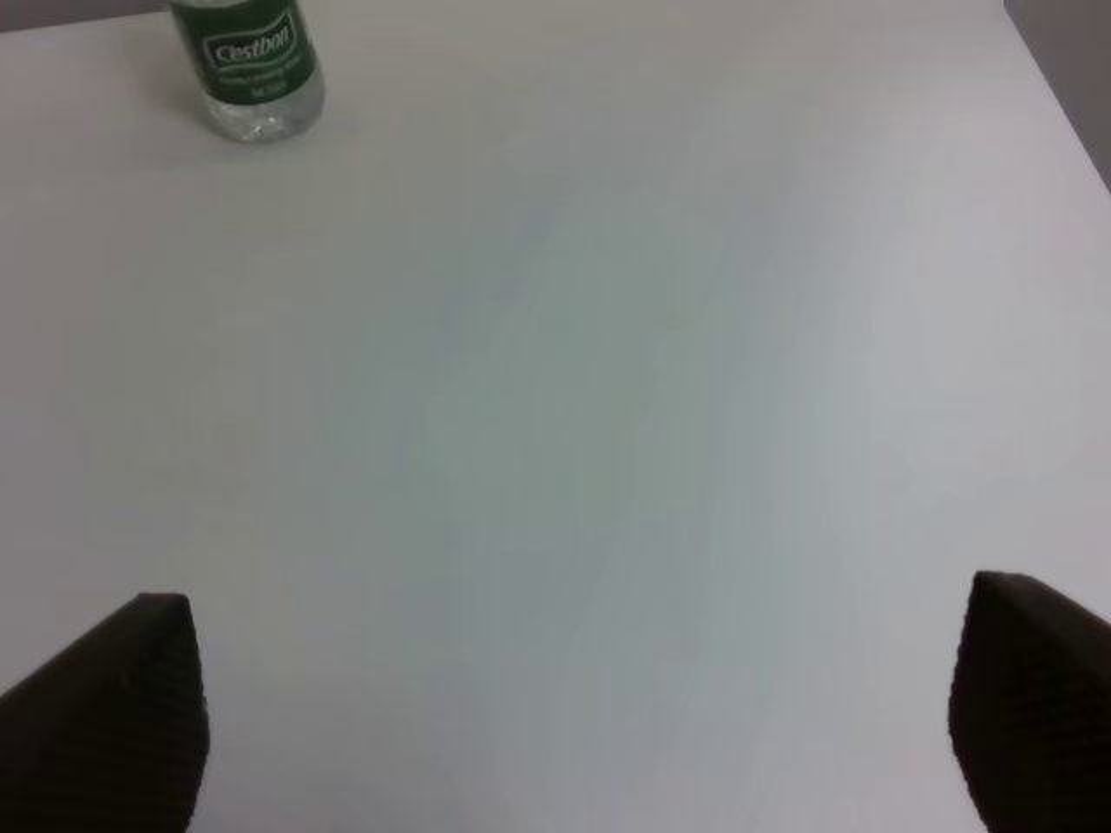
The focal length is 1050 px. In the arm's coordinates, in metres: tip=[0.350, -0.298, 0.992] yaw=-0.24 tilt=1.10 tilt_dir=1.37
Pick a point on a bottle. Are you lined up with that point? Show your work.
Bottle: pixel (250, 61)
Going straight down, the gripper lands: below the image
Error right in the image ~ -0.130 m
Error up in the image ~ 0.349 m
Image right, in the arm's axes = (cos(yaw), sin(yaw)) = (cos(-0.24), sin(-0.24)) = (0.971, -0.238)
Image up, in the arm's axes = (-sin(yaw), cos(yaw)) = (0.238, 0.971)
Move = error right * image right + error up * image up = -0.130 * (0.971, -0.238) + 0.349 * (0.238, 0.971) = (-0.043, 0.370) m
Goal = tip + move = (0.350, -0.298) + (-0.043, 0.370) = (0.307, 0.072) m
Distance to move = sqrt((-0.043)**2 + 0.370**2) = 0.372 m
Lined up (within 0.02 m)? 0.372 >= 0.02, so no
